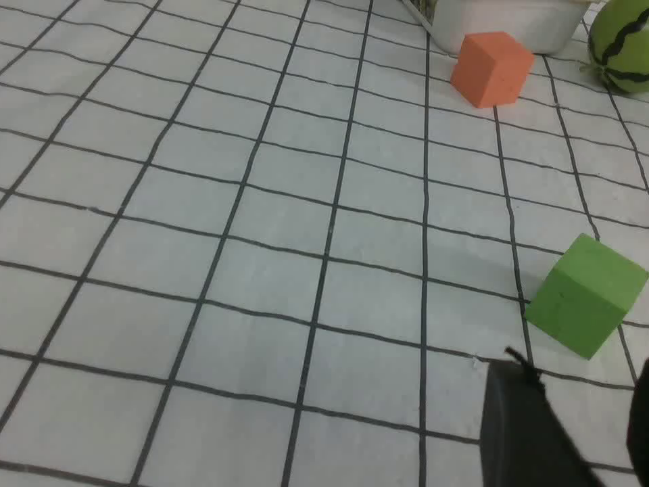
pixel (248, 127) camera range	34.5 cm
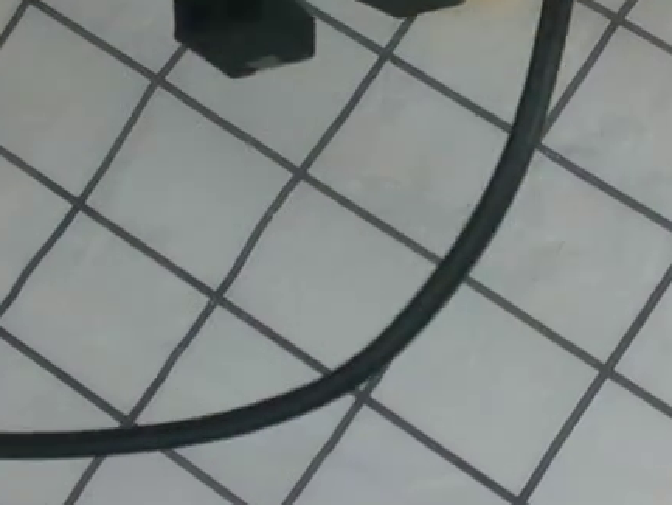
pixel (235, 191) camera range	38.2 cm
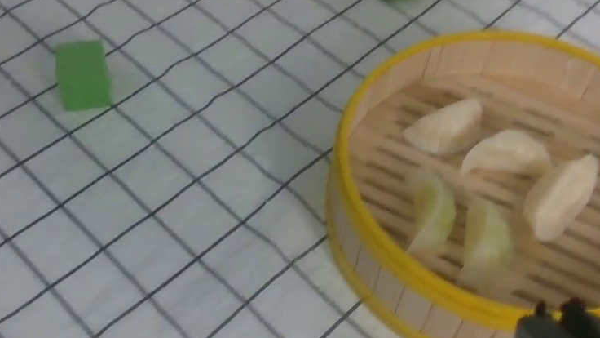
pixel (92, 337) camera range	44.4 cm
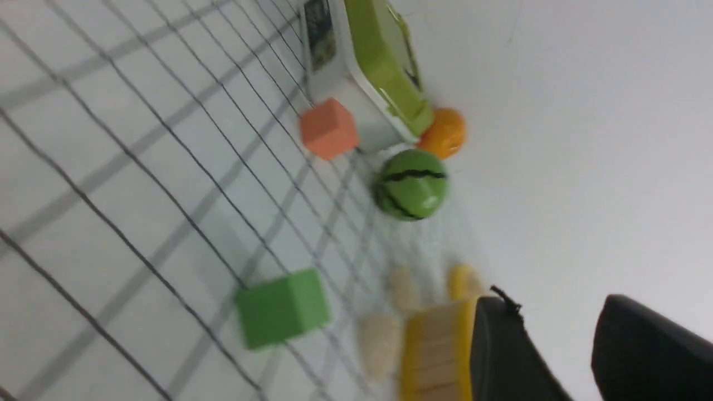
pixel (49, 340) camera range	18.5 cm
